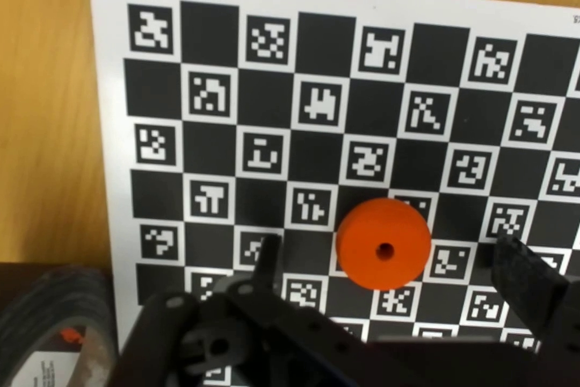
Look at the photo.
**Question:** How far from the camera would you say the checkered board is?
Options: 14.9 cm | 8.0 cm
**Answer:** 14.9 cm

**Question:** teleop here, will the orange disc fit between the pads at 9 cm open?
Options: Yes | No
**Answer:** Yes

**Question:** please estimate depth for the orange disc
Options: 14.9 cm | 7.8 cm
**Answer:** 14.9 cm

